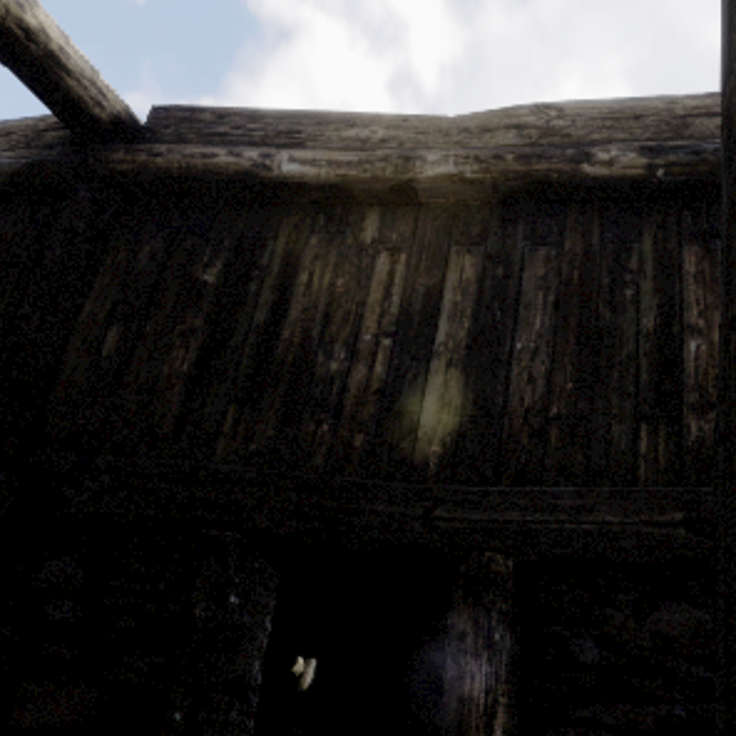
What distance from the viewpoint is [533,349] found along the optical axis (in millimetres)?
4698

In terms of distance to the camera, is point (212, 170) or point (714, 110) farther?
point (212, 170)

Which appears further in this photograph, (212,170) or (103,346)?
(212,170)

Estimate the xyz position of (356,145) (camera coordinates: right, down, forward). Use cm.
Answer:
(-6, -149, 595)

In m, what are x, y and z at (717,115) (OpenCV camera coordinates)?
(2.26, -1.60, 5.35)

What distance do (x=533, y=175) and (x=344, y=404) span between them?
6.39 ft

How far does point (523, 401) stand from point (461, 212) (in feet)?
4.98

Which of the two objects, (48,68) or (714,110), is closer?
(714,110)

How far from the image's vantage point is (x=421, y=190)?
5530 mm

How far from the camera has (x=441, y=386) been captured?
469 cm

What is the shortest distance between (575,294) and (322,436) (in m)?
1.74

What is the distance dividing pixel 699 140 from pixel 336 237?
94.4 inches

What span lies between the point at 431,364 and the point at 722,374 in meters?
2.85

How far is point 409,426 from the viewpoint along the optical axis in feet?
15.0

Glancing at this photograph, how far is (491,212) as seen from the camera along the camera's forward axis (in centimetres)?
538

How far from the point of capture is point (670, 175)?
5.09 meters

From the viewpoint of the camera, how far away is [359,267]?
17.6ft

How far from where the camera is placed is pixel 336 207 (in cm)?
571

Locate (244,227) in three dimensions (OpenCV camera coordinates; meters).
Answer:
(-0.81, -0.91, 5.77)

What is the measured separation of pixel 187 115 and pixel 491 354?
3131 millimetres

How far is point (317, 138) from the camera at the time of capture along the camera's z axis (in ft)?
19.9
